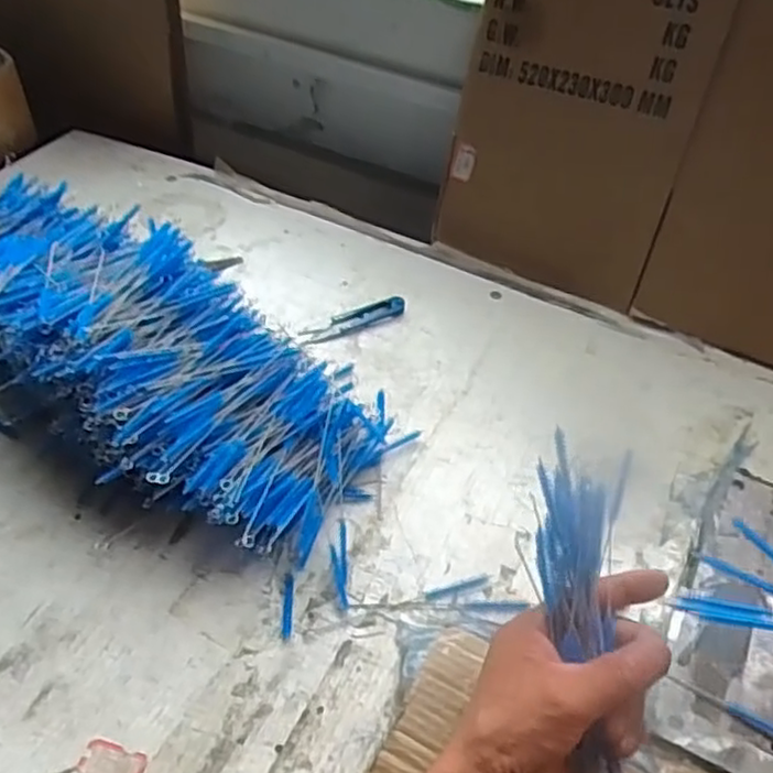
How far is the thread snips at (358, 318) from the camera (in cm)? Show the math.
Endpoints: (301, 341), (405, 303)
Actual size: about 10.2 cm
Size in the image = sqrt((405 - 301)^2 + (341 - 303)^2) = 111 px
Focal length: about 760 px
Depth = focal length * actual size / size in the image = 760 * 10.2 / 111 = 69.8 cm
